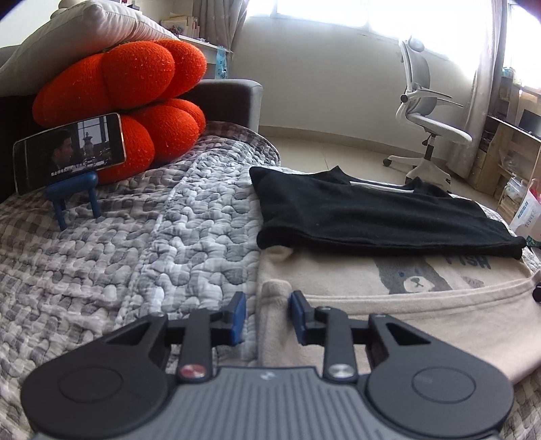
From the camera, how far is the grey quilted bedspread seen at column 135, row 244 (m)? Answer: Approximately 0.235 m.
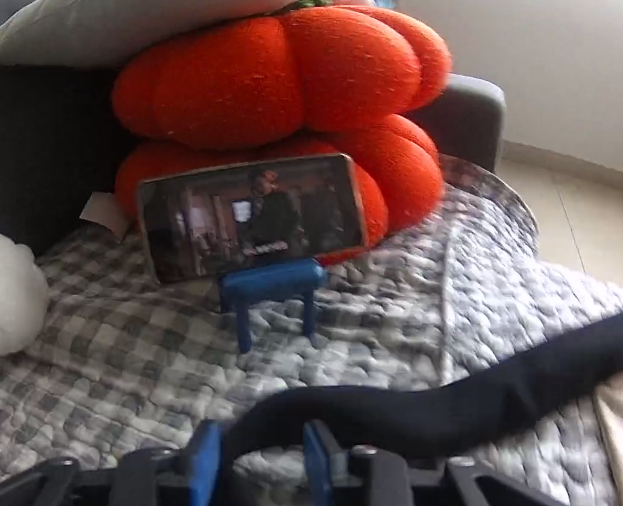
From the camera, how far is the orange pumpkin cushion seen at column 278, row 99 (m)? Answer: Approximately 0.355 m.
